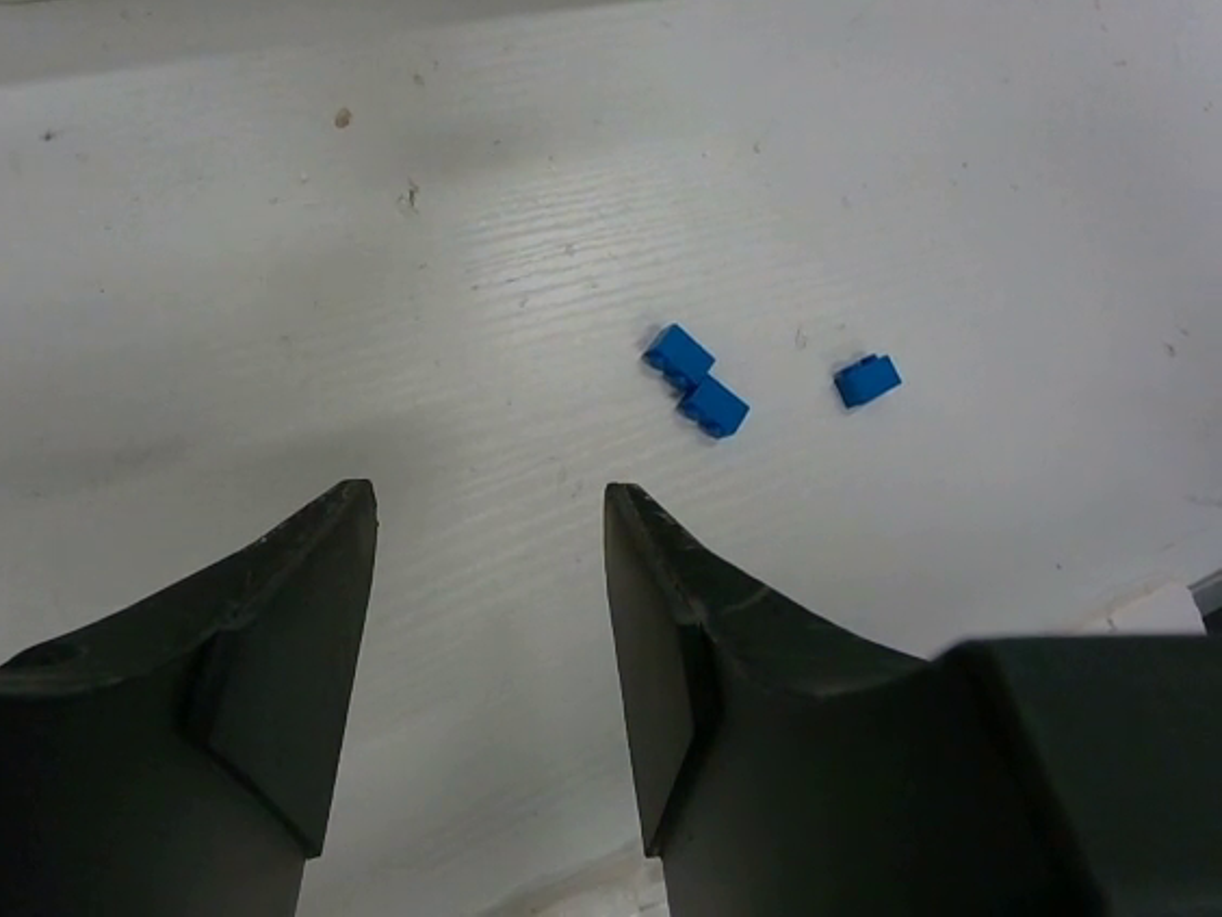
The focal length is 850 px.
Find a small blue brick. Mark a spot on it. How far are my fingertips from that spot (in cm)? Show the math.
Where the fingertips would meet: pixel (500, 501), depth ≈ 14.9 cm
Small blue brick: pixel (872, 376), depth ≈ 24.6 cm
Forward = object depth - fingertip depth = 24.6 - 14.9 = 9.7 cm
Right of the fingertips ≈ 10.4 cm
Down from the fingertips ≈ -2.6 cm
Distance = √(forward² + right² + down²) = √(9.7² + 10.4² + (-2.6)²) = 14.5 cm
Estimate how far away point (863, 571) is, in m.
0.241
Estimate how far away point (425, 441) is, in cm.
21.3
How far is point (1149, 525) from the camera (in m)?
0.275
